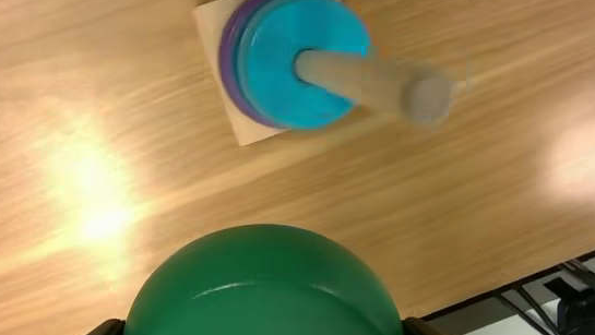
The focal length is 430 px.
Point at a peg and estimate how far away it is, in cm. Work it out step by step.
Pixel: (360, 81)
Edges: (365, 107), (380, 57)
Size in pixels = sqrt((380 - 365)^2 + (107 - 57)^2) = 52 px
Real size ≈ 1.5 cm
Distance from the camera = focal length * real size / size in pixels = 430 * 1.5 / 52 = 12.4 cm
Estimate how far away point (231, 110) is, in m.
0.26
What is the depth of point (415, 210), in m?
0.33
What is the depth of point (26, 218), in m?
0.28
